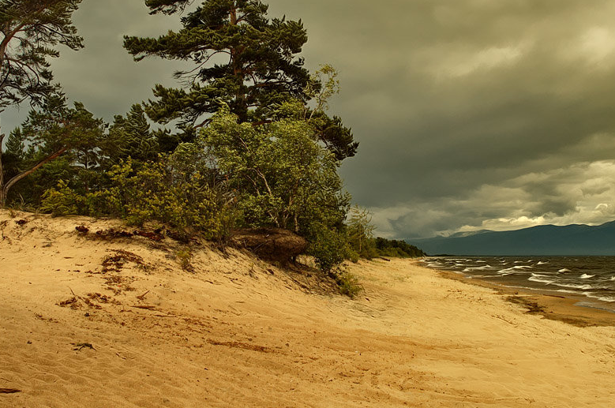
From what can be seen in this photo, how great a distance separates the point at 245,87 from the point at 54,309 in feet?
50.3

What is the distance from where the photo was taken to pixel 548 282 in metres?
33.4

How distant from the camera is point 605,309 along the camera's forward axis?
18.4 m

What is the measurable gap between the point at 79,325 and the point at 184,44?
15.5 metres

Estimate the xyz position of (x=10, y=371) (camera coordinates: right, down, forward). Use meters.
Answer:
(-3.48, 1.93, 5.24)

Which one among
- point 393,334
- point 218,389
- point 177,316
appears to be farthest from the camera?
point 393,334

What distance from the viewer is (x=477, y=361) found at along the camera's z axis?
854cm

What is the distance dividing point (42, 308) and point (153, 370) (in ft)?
9.82

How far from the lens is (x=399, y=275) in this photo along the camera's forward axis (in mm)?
29934

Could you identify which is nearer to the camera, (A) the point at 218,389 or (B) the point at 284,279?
(A) the point at 218,389

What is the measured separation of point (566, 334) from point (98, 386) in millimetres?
12111

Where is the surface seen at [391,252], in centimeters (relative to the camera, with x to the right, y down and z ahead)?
(1519, 852, 7850)

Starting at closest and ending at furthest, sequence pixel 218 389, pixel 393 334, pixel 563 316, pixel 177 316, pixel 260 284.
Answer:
pixel 218 389 → pixel 177 316 → pixel 393 334 → pixel 260 284 → pixel 563 316

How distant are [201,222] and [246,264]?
193 centimetres

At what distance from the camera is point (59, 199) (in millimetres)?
13359

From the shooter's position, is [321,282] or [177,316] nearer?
[177,316]

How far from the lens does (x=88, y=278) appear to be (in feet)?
31.1

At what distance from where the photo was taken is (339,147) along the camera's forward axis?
21348 millimetres

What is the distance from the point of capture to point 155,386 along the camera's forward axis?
5606mm

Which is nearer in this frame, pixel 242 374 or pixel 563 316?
pixel 242 374

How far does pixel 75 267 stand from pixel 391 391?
25.4 feet

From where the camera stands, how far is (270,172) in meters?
16.5

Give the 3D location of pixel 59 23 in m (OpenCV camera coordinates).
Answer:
(-12.06, -8.83, 19.91)
